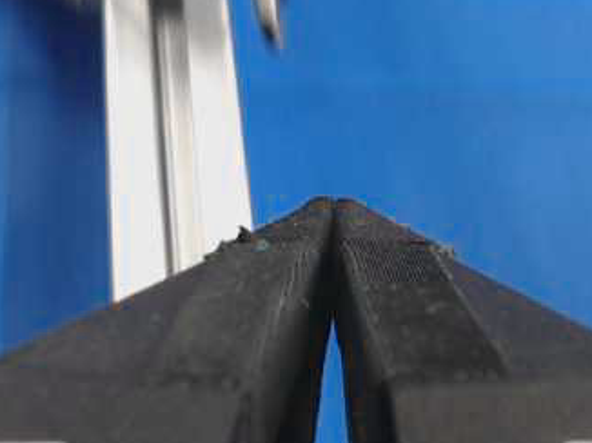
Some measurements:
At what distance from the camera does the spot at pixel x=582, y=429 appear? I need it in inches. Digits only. 2.8
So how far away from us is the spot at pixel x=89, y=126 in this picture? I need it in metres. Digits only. 0.282
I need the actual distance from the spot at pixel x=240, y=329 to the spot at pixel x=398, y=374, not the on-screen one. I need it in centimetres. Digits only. 1.7
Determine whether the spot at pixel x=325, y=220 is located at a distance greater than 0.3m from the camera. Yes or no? no
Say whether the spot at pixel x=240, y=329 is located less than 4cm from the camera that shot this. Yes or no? no
